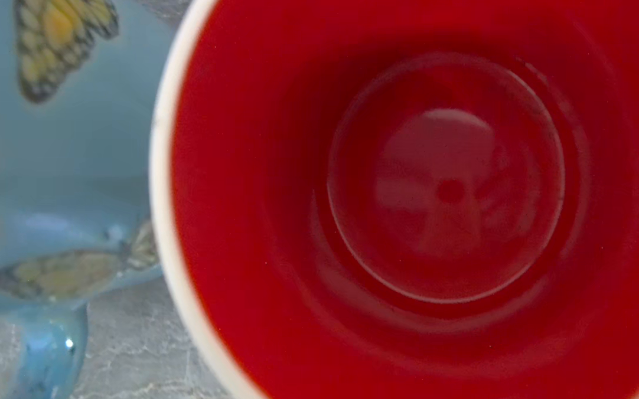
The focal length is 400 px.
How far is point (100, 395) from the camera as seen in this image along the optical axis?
164 mm

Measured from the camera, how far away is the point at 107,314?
165mm

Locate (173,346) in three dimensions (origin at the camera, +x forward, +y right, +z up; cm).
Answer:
(15.7, -4.9, -4.7)

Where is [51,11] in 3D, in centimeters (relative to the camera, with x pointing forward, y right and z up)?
(8.0, -4.8, 3.3)

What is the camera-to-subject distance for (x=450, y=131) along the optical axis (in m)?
0.118

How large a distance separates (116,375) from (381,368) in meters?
0.122

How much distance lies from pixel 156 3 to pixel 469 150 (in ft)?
0.438

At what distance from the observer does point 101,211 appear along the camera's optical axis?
0.312 feet

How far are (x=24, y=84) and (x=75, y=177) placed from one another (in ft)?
0.059

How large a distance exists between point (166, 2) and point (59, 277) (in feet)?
0.355

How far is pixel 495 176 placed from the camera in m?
0.114

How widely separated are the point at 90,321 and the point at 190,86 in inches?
5.21

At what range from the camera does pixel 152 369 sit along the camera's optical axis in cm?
15.9

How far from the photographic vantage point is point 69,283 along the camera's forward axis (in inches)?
4.26

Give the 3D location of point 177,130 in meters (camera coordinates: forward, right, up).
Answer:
(0.063, -0.020, 0.010)

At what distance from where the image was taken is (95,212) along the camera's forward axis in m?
0.094

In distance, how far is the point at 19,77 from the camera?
0.075 m

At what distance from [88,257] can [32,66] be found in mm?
43
